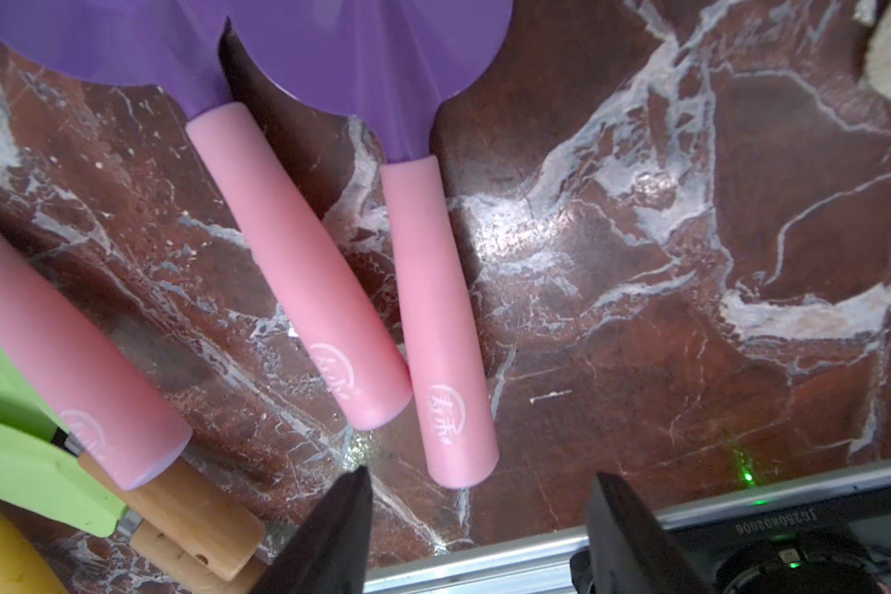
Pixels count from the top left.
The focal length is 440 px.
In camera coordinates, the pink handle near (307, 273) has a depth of 13 cm.
